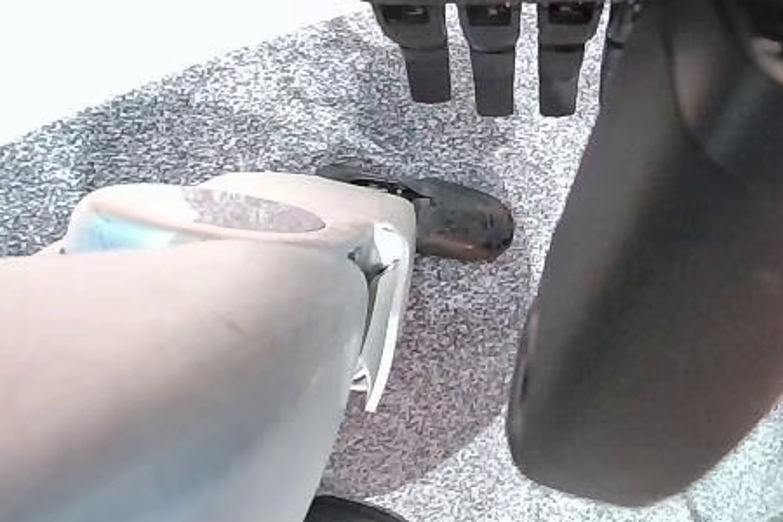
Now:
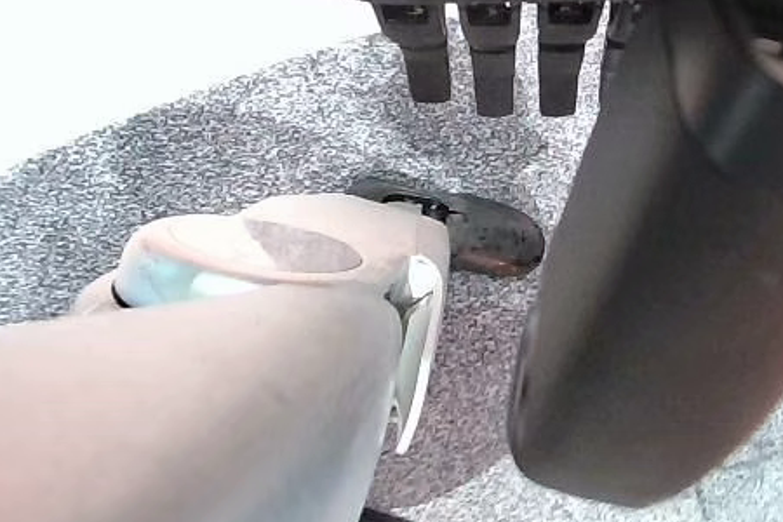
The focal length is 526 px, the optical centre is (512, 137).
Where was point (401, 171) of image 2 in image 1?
[365, 157]
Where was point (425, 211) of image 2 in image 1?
[390, 192]
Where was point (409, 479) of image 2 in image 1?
[384, 467]
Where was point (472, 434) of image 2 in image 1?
[446, 418]
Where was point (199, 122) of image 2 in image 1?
[152, 114]
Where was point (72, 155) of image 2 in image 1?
[20, 152]
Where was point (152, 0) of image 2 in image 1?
out of view
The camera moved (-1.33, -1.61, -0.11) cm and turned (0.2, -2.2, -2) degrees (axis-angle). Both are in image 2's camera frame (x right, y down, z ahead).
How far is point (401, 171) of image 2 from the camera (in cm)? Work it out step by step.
Match in image 1: (365, 157)
Lens distortion: small
Without the rotation = (365, 157) rotated by (-0.2, 2.2, 2) degrees = (386, 154)
Disparity in y = 154 - 171 = -17 px
Pixels from centre = 154 - 137 = 17 px
Depth = (focal length * move down - pixels from centre * move ahead) / disparity = (526 * (-1.61) - 17 * (-0.11)) / (-17) = (-846.86 - (-1.87)) / (-17) = -844.99 / (-17) = 49.7 cm
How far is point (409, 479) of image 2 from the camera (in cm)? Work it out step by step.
Match in image 1: (384, 467)
Lens distortion: small
Without the rotation = (384, 467) rotated by (-0.2, 2.2, 2) degrees = (394, 462)
Disparity in y = 462 - 479 = -17 px
Pixels from centre = 462 - 137 = 325 px
Depth = (focal length * move down - pixels from centre * move ahead) / disparity = (526 * (-1.61) - 325 * (-0.11)) / (-17) = (-846.86 - (-35.75)) / (-17) = -811.11 / (-17) = 47.7 cm
